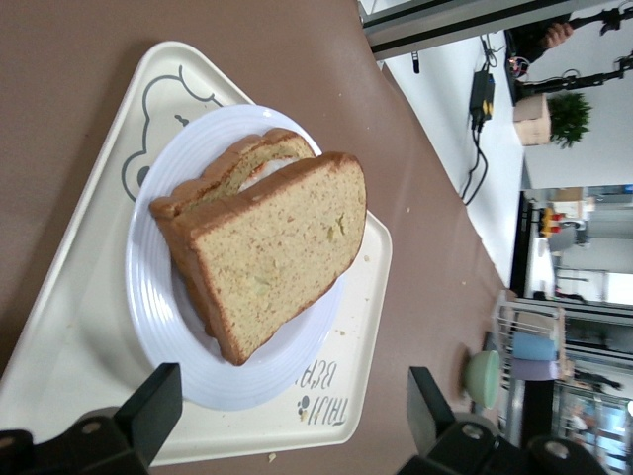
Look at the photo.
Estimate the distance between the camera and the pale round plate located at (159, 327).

0.222 m

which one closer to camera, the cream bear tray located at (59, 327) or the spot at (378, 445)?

the cream bear tray located at (59, 327)

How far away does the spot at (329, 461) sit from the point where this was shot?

0.435 m

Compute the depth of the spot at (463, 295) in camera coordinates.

0.874 m

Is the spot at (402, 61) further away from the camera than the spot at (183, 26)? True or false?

true

